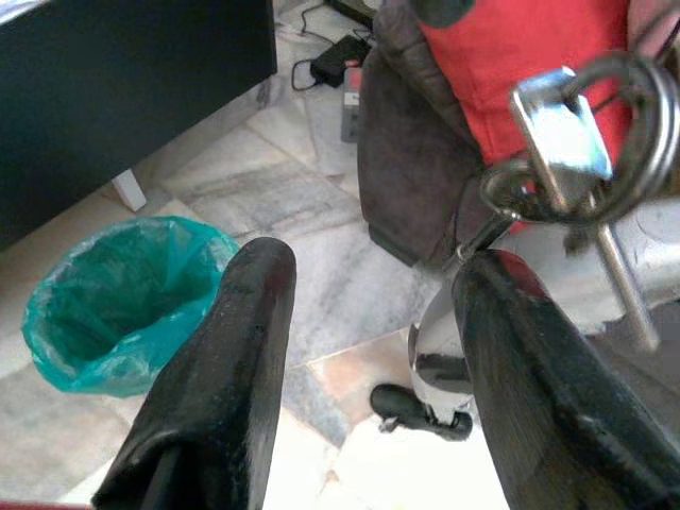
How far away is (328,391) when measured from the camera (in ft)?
2.606

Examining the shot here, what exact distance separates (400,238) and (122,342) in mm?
516

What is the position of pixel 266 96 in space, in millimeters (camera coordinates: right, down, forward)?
(-212, -446, 1172)

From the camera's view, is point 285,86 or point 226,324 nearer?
point 226,324

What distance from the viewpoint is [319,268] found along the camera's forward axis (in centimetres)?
92.1

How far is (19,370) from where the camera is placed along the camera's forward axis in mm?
766

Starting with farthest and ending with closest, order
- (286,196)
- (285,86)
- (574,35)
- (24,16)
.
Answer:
(285,86) > (286,196) > (24,16) > (574,35)

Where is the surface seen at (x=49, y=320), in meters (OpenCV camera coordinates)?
(-0.397, 0.085, 0.571)

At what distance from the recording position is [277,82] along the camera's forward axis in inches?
47.42

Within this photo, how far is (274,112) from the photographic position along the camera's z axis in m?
1.145

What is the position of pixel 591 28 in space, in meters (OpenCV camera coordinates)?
(0.260, -0.240, 0.439)

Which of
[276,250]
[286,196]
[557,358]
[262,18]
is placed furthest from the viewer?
[286,196]

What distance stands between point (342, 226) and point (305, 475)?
1.684ft

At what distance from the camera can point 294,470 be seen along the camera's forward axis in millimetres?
726

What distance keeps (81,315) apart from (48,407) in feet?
0.795

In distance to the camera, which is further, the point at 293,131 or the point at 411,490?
the point at 293,131

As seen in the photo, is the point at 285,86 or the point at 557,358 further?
the point at 285,86

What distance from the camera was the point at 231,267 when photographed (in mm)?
92

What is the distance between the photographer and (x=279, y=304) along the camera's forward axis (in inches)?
3.36

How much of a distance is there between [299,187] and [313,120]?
0.232 m

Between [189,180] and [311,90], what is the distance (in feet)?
1.445

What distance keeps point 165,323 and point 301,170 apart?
558 millimetres

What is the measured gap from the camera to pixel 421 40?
1.640ft
